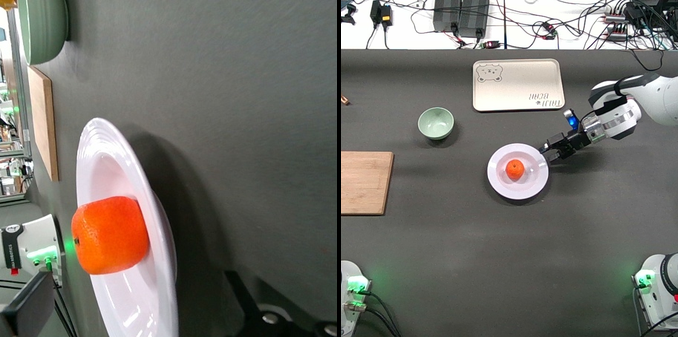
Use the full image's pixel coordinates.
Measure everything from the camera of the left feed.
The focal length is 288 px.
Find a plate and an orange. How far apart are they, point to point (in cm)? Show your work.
Plate: pixel (133, 185), depth ≈ 17.1 cm
Orange: pixel (110, 234), depth ≈ 21.8 cm
Gap in the image plane ≈ 4.4 cm
Depth gap = 21.8 − 17.1 = 4.7 cm
Total distance = √(gap in the image plane² + depth gap²) = √(4.4² + 4.7²) = 6.4 cm
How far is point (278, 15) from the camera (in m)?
0.111
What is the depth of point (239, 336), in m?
0.095
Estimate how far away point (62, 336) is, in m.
0.752
